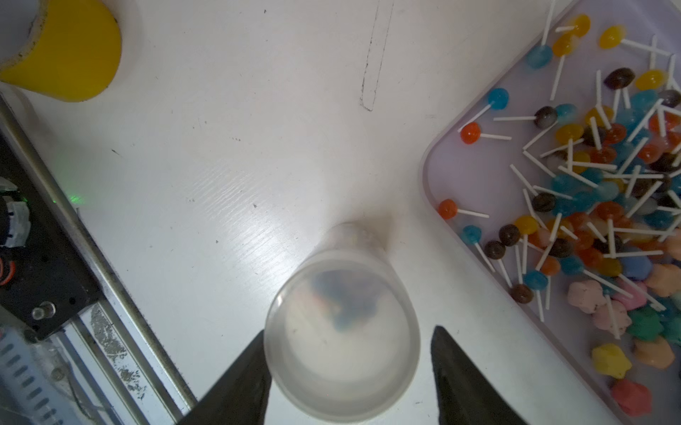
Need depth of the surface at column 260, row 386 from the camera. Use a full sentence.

Measured from the camera, the surface at column 260, row 386 is 8.4 centimeters away.

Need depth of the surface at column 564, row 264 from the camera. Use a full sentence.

Measured from the camera, the surface at column 564, row 264 is 18.5 centimeters away.

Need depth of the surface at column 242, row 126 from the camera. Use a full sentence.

Measured from the camera, the surface at column 242, row 126 is 19.9 centimeters away.

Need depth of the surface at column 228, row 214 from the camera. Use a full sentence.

Measured from the camera, the surface at column 228, row 214 is 20.2 centimeters away.

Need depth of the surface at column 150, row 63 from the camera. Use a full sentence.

Measured from the camera, the surface at column 150, row 63 is 20.0 centimeters away.

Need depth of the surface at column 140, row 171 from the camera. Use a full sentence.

Measured from the camera, the surface at column 140, row 171 is 20.4 centimeters away.

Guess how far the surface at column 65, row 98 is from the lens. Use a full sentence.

The depth of the surface at column 65, row 98 is 19.6 centimeters.

